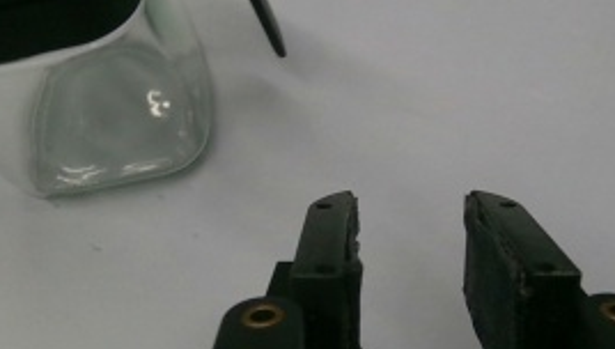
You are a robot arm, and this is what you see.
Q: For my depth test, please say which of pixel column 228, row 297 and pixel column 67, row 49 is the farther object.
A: Pixel column 228, row 297
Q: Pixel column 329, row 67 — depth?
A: 0.208m
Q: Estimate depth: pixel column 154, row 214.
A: 0.183m
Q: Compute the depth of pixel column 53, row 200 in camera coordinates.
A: 0.192m
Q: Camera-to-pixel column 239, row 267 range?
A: 0.169m
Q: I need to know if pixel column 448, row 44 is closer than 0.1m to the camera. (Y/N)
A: N
